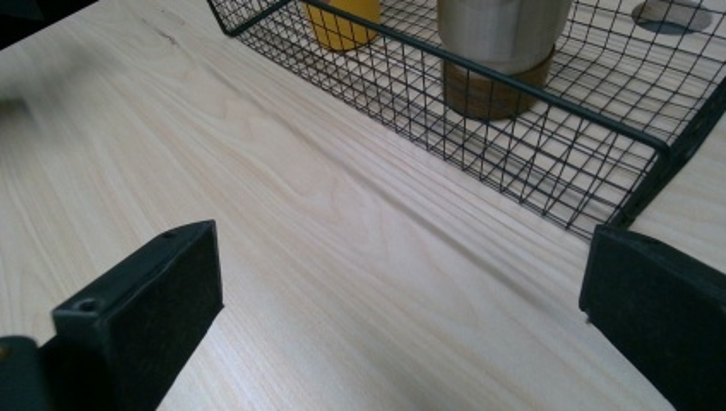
[INFO] the basket wall near x=514, y=84 depth: 0.149m.
[INFO] the spot at pixel x=370, y=194 depth: 0.228m.
[INFO] the spot at pixel x=170, y=122 depth: 0.305m.
[INFO] the steel cup near x=500, y=43 depth: 0.195m.
[INFO] the spot at pixel x=562, y=216 depth: 0.198m.
